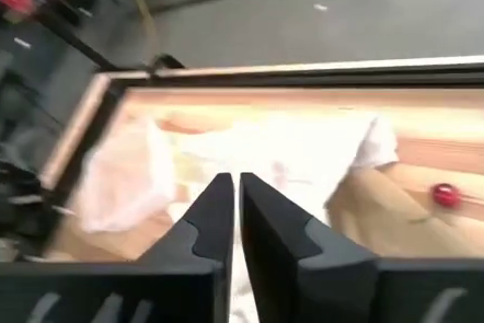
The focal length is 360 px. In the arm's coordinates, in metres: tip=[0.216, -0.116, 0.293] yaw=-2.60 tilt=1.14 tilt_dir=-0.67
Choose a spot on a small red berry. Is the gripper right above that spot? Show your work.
Small red berry: pixel (445, 193)
Spot straight below the gripper: (430, 322)
Offset right in the picture ≈ 0.050 m
Offset up in the picture ≈ 0.105 m
Picture right, in the arm's axes = (cos(yaw), sin(yaw)) = (cos(-2.60), sin(-2.60)) = (-0.857, -0.516)
Picture up, in the arm's axes = (-sin(yaw), cos(yaw)) = (0.516, -0.857)
Move = offset right * picture right + offset up * picture up = 0.050 * (-0.857, -0.516) + 0.105 * (0.516, -0.857) = (0.011, -0.116) m
Goal = tip + move = (0.216, -0.116) + (0.011, -0.116) = (0.227, -0.232) m
Length of the move = sqrt(0.011^2 + (-0.116)^2) = 0.117 m
Lined up (within 0.02 m)? 0.117 >= 0.02, so no
